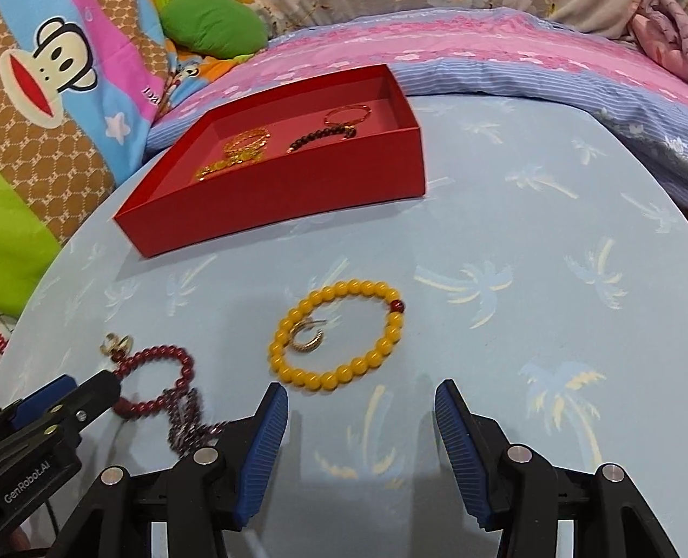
### How far is pixel 503,91 from where the picture was taken?
12.9 inches

### How far does the camera sit from pixel 628,288?
5.3 inches

### Depth to pixel 147,337, please.
7.7 inches

### If I drew a straight line from pixel 503,91 to pixel 243,240, how long would it be?
13.6 inches

### Work out how far pixel 147,337 is from pixel 583,245.
11.1 inches

